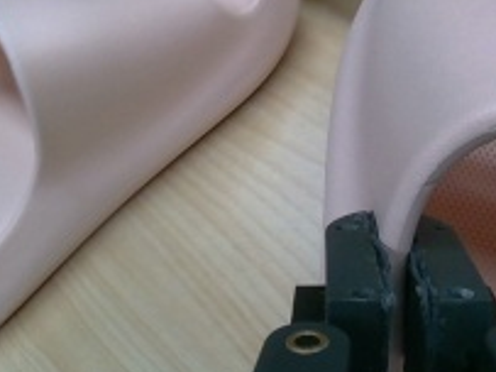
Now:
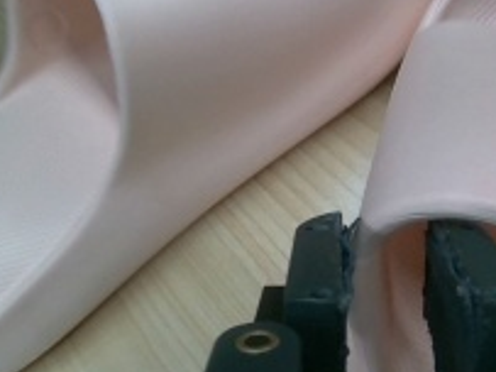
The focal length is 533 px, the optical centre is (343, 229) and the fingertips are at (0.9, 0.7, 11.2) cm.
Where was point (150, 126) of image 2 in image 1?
[61, 139]
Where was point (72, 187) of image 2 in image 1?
[8, 196]
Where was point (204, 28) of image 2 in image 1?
[91, 62]
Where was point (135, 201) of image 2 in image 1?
[56, 200]
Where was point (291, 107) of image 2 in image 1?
[177, 116]
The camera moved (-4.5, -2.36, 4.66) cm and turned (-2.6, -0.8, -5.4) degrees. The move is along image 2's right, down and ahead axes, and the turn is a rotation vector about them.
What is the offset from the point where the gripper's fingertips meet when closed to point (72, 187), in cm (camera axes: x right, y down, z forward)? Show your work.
Match in image 1: (8, 196)
Lens distortion: small
With the camera's turn undone = (8, 196) rotated by (2.6, 0.8, 5.4) degrees = (22, 141)
Parallax in x = 22 - 72 = -50 px
Pixels from centre = 22 - 343 = -321 px
Depth = (focal length · move right - pixels from centre · move ahead) / parallax = (533 · (-4.5) - (-321) · 4.66) / (-50) = (-2398.5 - (-1495.86)) / (-50) = -902.64 / (-50) = 18.1 cm
Right of the camera = (x - centre x) · depth / focal length = (72 - 343) · 18.1 / 533 = -9.2 cm
Down from the camera = (y - centre y) · depth / focal length = (187 - 229) · 18.1 / 533 = -1.4 cm
Offset = (right, down, depth) - fingertips = (-9.2, -1.4, 18.1) - (0.9, 0.7, 11.2) = (-10.1, -2.1, 6.9) cm
Is that point where the fingertips would close? no
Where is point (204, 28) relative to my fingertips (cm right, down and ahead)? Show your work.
Match in image 1: (91, 62)
Lens distortion: small
With the camera's turn undone = (91, 62) rotated by (2.6, 0.8, 5.4) degrees = (114, 13)
Parallax in x = 114 - 204 = -90 px
Pixels from centre = 114 - 343 = -229 px
Depth = (focal length · move right - pixels from centre · move ahead) / parallax = (533 · (-4.5) - (-229) · 4.66) / (-90) = (-2398.5 - (-1067.14)) / (-90) = -1331.36 / (-90) = 14.8 cm
Right of the camera = (x - centre x) · depth / focal length = (204 - 343) · 14.8 / 533 = -3.9 cm
Down from the camera = (y - centre y) · depth / focal length = (28 - 229) · 14.8 / 533 = -5.6 cm
Offset = (right, down, depth) - fingertips = (-3.9, -5.6, 14.8) - (0.9, 0.7, 11.2) = (-4.8, -6.3, 3.6) cm
Is that point where the fingertips would close? no
